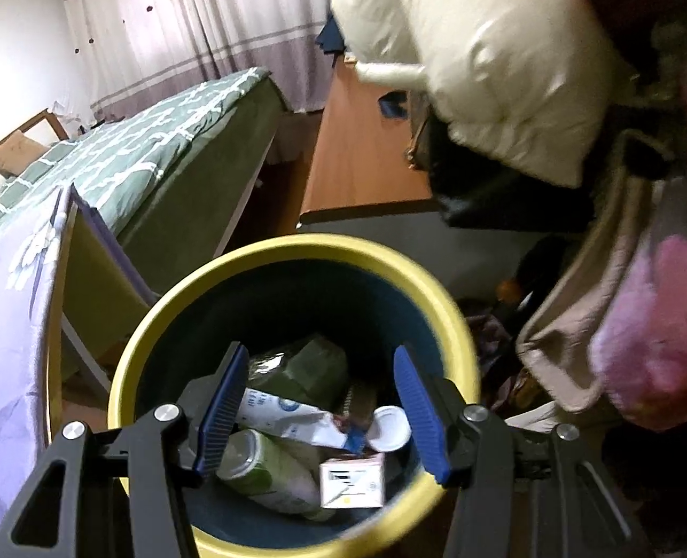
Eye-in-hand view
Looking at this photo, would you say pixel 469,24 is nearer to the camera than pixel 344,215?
Yes

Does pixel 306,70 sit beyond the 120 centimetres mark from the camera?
Yes

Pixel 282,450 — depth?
25.8 centimetres or so.

